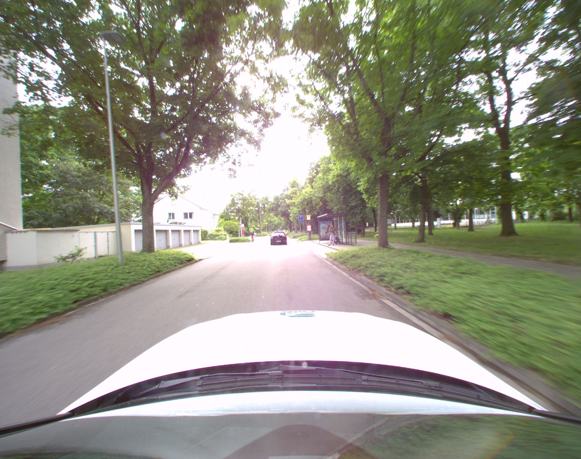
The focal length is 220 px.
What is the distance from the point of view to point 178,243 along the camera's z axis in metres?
24.5

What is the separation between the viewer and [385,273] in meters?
5.31

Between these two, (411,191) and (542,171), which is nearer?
(542,171)

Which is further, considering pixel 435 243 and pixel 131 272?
pixel 435 243

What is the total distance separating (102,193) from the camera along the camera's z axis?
2691 centimetres

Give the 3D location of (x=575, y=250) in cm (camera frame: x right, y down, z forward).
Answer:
(933, 72, 722)

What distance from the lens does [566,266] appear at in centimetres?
570

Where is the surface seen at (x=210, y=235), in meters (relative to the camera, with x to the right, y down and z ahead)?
(-16.07, 1.46, 41.49)

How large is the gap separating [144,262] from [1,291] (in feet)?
12.8

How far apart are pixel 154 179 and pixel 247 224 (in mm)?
61935

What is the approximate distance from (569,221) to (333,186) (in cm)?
2925

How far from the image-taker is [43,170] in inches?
859

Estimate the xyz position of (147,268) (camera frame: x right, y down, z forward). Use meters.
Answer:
(-5.50, 1.49, 8.11)

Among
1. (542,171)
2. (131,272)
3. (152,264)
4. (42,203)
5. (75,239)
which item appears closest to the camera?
(542,171)

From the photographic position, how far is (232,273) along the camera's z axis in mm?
8158

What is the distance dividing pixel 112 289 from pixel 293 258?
292 inches

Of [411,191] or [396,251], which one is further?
[411,191]

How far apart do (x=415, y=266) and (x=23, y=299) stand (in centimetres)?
823

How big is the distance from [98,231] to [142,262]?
11684 millimetres

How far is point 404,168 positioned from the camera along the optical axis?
7.14 meters

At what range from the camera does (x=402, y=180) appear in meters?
15.8

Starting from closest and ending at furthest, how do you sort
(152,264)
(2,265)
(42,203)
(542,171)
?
(542,171) → (152,264) → (2,265) → (42,203)

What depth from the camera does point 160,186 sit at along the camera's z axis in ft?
40.3
